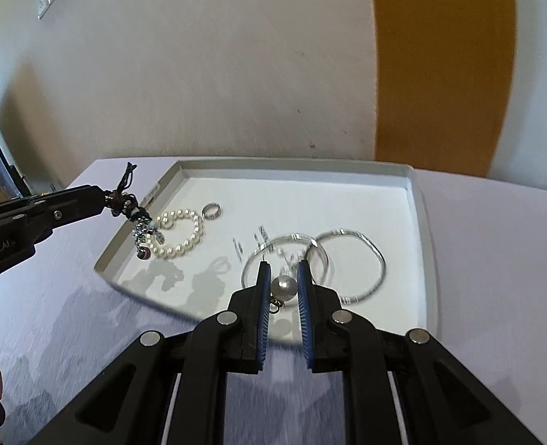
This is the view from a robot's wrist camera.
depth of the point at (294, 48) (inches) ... 9
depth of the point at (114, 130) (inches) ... 17
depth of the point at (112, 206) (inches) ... 6
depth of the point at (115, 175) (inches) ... 16
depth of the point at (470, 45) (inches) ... 6
